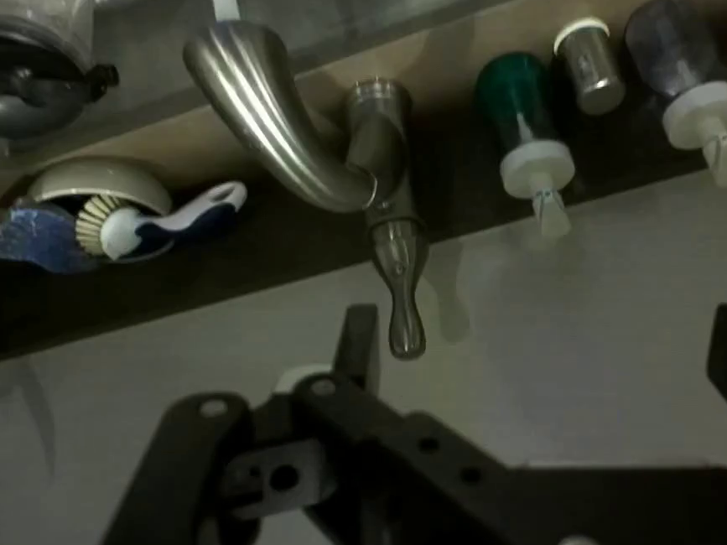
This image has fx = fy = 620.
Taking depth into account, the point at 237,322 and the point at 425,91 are 29.5 cm apart.
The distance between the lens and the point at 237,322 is 64.1 cm.
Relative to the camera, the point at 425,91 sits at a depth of 54.8 cm.
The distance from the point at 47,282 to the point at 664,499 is 74.8 cm.
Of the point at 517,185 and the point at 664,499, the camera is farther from the point at 517,185.
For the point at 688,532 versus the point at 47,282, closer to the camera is the point at 688,532.
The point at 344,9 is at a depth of 53.4 cm.
